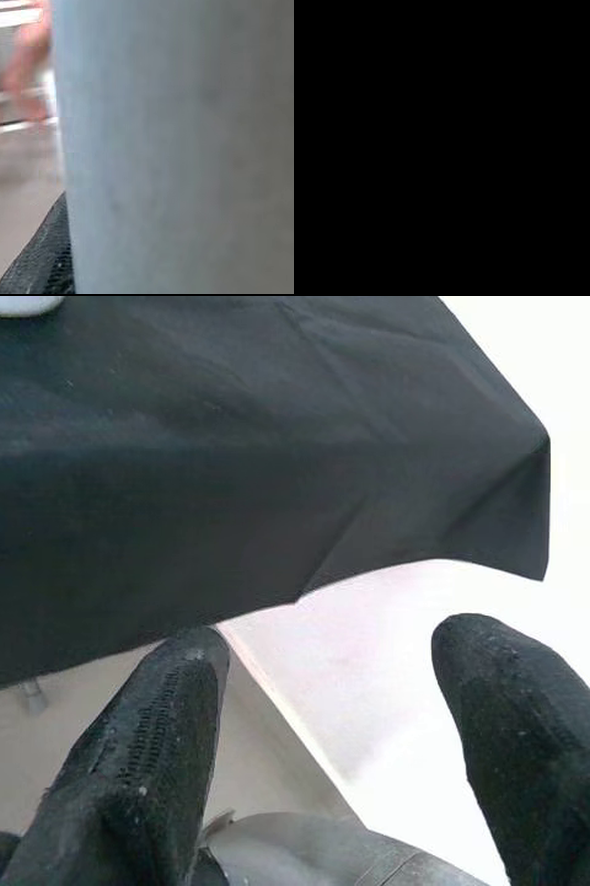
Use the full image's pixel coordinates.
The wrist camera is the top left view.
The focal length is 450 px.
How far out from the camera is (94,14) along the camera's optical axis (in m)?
0.049

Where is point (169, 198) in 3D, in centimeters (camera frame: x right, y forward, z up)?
(0.3, 5.2, -0.6)

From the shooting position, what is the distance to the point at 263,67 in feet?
0.147

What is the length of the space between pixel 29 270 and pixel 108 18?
0.127 feet

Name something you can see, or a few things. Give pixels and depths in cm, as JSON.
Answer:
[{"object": "leg", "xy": [251, 113], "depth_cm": 4.7}]

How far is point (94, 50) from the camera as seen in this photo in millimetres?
50

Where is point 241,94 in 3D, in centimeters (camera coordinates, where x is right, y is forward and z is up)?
(1.0, 4.6, 0.6)

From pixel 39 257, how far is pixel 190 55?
0.040m

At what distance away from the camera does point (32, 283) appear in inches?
2.51

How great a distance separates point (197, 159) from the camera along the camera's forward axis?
5.0 centimetres

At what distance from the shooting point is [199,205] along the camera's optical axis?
0.170 ft

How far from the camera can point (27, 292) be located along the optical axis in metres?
0.063

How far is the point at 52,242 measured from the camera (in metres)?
0.070
